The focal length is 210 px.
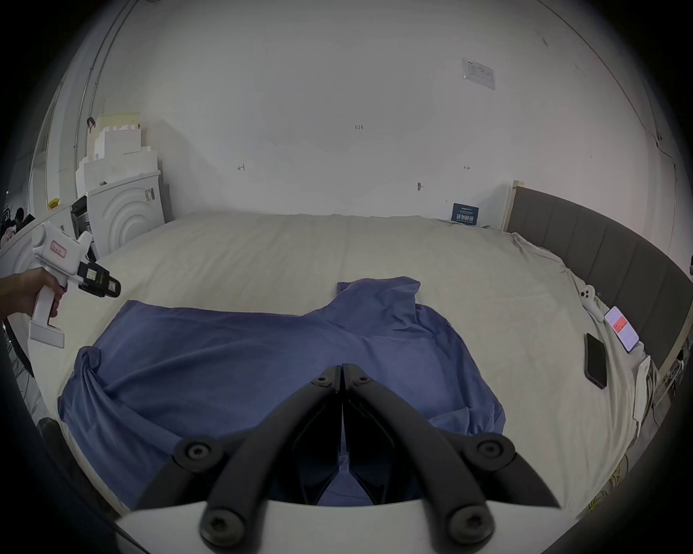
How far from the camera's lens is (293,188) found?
3.291 ft

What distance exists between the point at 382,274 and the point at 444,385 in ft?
0.91

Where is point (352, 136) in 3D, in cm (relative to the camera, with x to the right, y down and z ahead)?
(2.6, -70.4, 86.8)

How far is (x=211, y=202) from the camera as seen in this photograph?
3.390 feet

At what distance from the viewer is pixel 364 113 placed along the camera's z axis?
805mm

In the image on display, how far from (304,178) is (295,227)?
1.291ft

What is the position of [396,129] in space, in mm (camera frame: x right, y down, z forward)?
(249, -745, 839)

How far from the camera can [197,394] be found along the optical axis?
180 mm

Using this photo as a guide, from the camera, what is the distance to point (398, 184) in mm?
980

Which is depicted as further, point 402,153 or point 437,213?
point 437,213

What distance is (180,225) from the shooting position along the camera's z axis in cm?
78.3

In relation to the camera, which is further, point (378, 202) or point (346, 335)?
point (378, 202)

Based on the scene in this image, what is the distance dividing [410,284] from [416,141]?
0.89 m

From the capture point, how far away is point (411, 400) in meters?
0.20

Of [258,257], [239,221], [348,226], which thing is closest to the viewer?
[258,257]

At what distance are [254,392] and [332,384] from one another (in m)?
0.17

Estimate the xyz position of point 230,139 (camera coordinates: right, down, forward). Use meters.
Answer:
(-0.651, -0.773, 0.853)

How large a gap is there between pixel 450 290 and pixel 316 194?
85.8cm

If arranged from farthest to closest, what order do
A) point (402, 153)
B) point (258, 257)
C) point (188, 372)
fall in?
point (402, 153) → point (258, 257) → point (188, 372)

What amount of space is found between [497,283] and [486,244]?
340 millimetres

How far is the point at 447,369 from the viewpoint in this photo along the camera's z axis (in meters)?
0.23

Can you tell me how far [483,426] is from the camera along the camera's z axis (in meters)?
0.15
